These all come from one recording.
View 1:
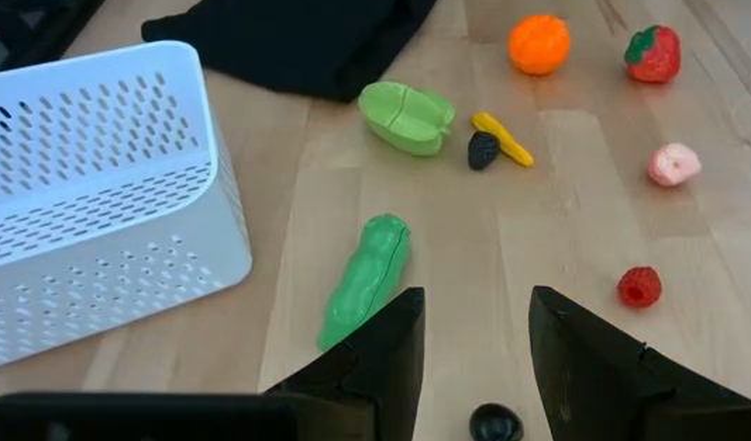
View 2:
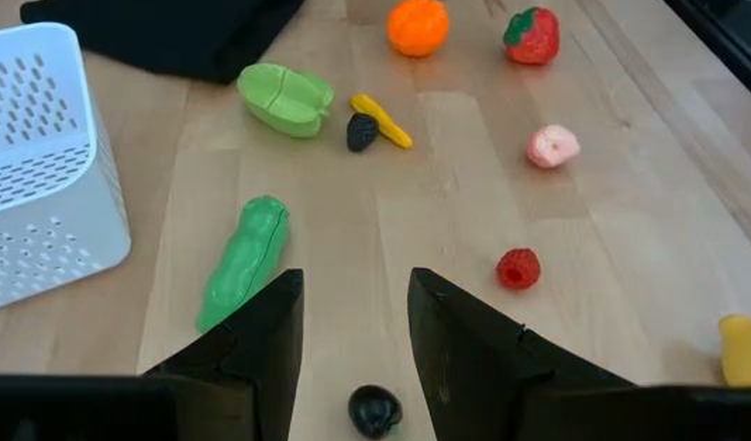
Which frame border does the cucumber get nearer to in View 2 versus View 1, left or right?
left
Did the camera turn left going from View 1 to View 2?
no
